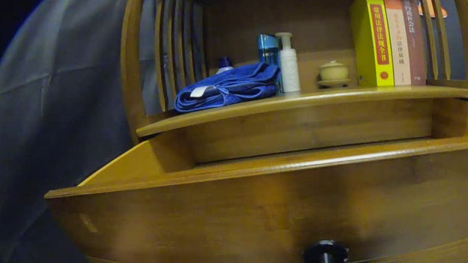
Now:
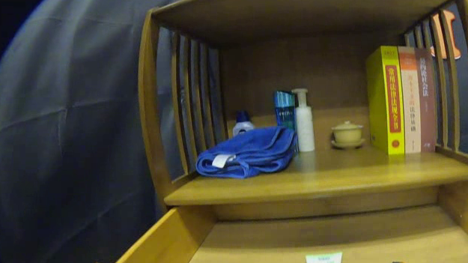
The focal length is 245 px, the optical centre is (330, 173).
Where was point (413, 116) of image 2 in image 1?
[401, 50]
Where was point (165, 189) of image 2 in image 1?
[140, 124]
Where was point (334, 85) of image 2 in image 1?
[319, 31]
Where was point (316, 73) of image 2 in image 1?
[300, 22]
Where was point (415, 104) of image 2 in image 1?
[403, 39]
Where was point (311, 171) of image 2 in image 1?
[295, 96]
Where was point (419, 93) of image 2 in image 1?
[406, 29]
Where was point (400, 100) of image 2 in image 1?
[387, 35]
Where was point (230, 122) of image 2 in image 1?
[212, 69]
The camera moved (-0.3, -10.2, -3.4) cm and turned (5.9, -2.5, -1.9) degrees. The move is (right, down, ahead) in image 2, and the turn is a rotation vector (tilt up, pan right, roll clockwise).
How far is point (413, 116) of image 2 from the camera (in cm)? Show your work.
Match in image 1: (401, 50)
Lens distortion: too large to triangulate
Depth by eye ≈ 49.6 cm
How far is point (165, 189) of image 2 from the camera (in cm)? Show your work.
Match in image 1: (140, 124)
Lens distortion: too large to triangulate
Depth by eye ≈ 34.5 cm
